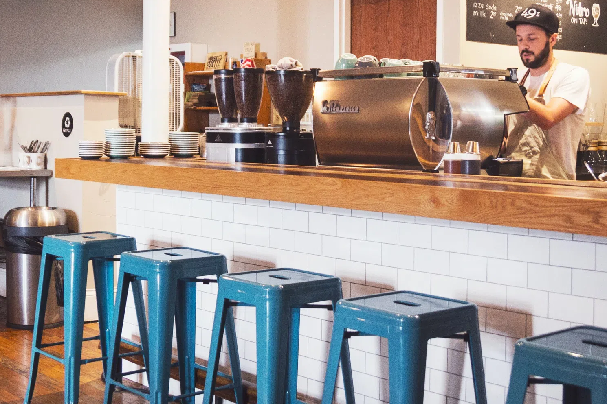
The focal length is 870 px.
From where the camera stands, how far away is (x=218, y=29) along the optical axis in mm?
7170

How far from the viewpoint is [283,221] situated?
10.9ft

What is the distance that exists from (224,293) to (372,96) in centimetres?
86

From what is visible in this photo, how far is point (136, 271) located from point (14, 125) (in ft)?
11.0

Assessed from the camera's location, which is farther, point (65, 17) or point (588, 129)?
point (65, 17)

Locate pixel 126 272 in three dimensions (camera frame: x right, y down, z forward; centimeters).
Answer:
(-64, 26, 326)

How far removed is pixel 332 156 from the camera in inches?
130

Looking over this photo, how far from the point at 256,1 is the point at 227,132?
327cm

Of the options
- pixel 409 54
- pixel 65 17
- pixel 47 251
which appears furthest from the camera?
pixel 65 17

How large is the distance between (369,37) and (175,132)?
203cm

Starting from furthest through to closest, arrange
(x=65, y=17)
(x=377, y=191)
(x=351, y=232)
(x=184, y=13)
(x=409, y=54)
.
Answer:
(x=65, y=17)
(x=184, y=13)
(x=409, y=54)
(x=351, y=232)
(x=377, y=191)

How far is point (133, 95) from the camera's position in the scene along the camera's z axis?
6.06 m

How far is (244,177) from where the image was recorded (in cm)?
298

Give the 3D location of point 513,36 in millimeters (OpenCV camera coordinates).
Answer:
(1316, -1037, 5351)

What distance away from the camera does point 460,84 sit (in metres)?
2.92

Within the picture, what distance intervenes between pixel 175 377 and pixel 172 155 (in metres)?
1.22

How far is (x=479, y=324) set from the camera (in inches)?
102

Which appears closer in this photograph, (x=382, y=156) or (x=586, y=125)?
(x=382, y=156)

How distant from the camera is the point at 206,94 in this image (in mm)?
7202

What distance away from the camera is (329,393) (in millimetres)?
2382

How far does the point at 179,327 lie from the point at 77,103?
251 cm

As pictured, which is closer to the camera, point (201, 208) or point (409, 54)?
point (201, 208)

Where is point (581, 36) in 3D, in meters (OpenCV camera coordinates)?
(1.86, -1.10, 5.69)
